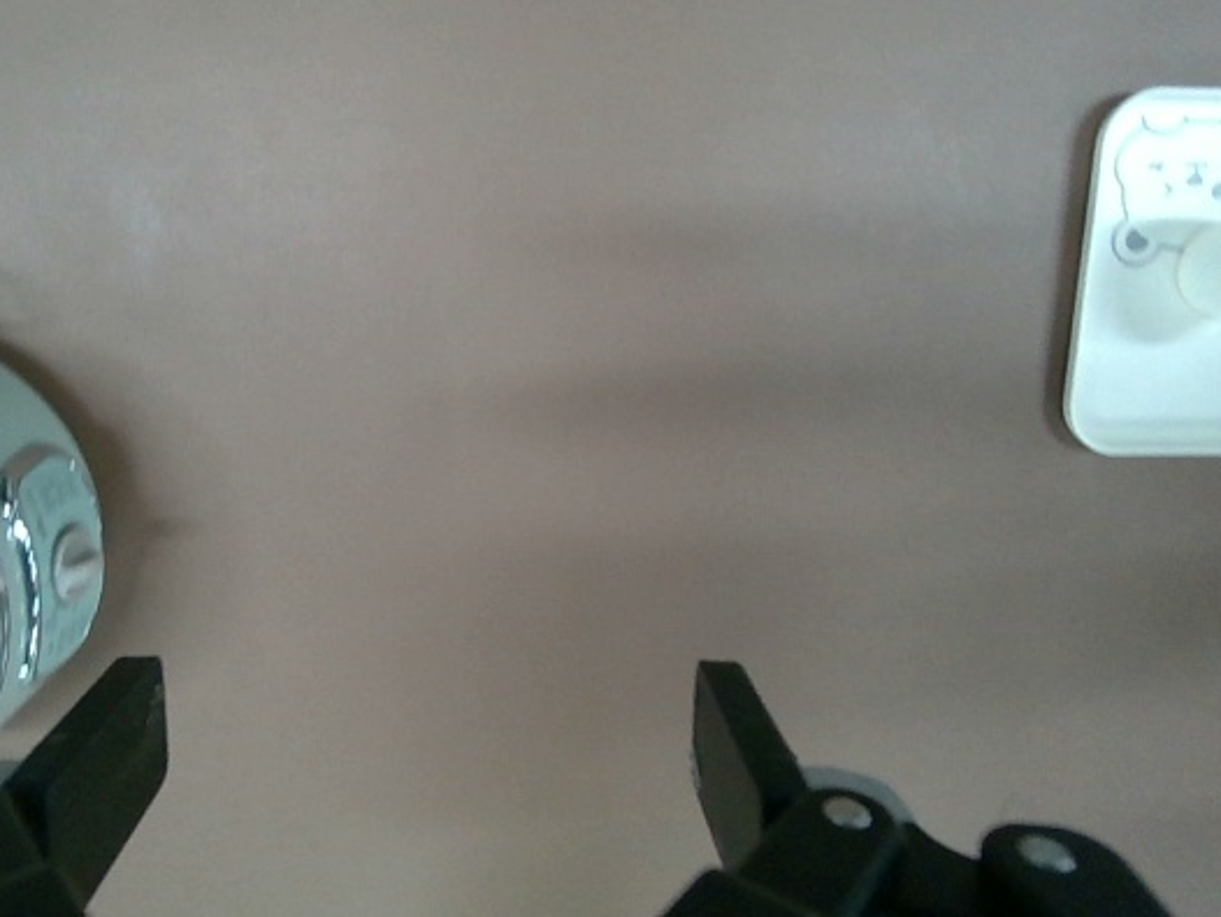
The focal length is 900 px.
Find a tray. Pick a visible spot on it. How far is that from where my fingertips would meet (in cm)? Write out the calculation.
Where the fingertips would meet: pixel (429, 710), depth ~ 16.4 cm
Tray: pixel (1143, 360), depth ~ 55.7 cm
Ahead = object depth - fingertip depth = 55.7 - 16.4 = 39.3 cm
Right of the fingertips ~ 42.2 cm
Down from the fingertips ~ -6.8 cm
Total distance = sqrt(ahead**2 + right**2 + down**2) = sqrt(39.3**2 + 42.2**2 + (-6.8)**2) = 58.1 cm
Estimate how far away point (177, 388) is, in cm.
54.2
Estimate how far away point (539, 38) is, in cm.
51.6
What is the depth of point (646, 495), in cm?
56.4
